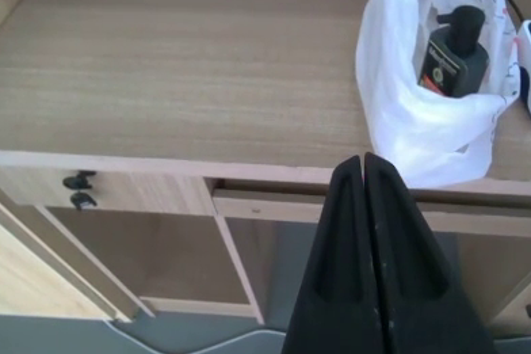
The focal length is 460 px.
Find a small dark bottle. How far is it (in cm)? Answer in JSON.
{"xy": [455, 61], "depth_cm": 46.2}
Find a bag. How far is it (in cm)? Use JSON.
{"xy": [431, 129], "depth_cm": 40.5}
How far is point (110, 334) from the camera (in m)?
1.11
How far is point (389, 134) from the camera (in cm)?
42.2
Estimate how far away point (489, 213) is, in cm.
58.4
